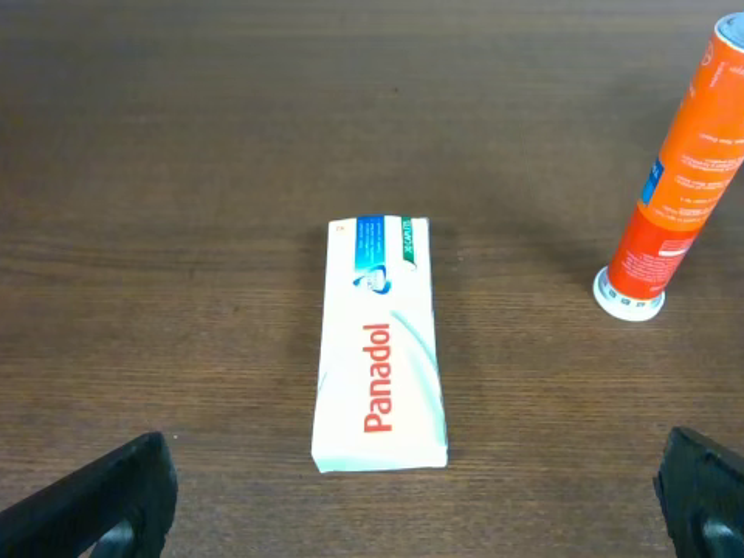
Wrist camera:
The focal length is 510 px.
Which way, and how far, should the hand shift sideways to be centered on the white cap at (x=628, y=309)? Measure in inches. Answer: Estimate: 4 in right.
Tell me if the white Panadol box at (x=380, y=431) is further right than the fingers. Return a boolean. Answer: false
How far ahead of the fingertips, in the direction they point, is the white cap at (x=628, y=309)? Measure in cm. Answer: 15 cm forward.
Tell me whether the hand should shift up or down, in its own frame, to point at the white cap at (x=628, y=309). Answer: Move the gripper down.
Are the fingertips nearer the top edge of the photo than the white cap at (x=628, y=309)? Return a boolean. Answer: False.
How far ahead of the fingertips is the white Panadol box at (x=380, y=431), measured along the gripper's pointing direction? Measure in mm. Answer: That'd be 75 mm.
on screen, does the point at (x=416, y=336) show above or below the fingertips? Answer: In the shot, the point at (x=416, y=336) is above the fingertips.
